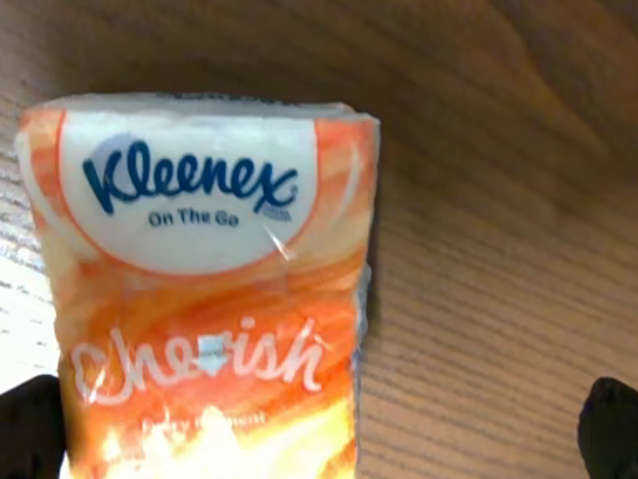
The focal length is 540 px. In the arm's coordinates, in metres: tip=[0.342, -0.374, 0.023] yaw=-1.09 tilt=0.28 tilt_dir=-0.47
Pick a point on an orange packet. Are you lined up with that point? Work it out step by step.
Orange packet: pixel (203, 191)
Spot straight below the gripper: (313, 408)
Error right in the image ~ -0.018 m
Error up in the image ~ 0.042 m
Image right, in the arm's axes = (cos(yaw), sin(yaw)) = (cos(-1.09), sin(-1.09)) = (0.462, -0.887)
Image up, in the arm's axes = (-sin(yaw), cos(yaw)) = (0.887, 0.462)
Move = error right * image right + error up * image up = -0.018 * (0.462, -0.887) + 0.042 * (0.887, 0.462) = (0.029, 0.035) m
New position = tip + move = (0.342, -0.374) + (0.029, 0.035) = (0.371, -0.339) m
Length of the move = sqrt(0.029**2 + 0.035**2) = 0.045 m
Lined up (within 0.02 m)? 0.045 >= 0.02, so no
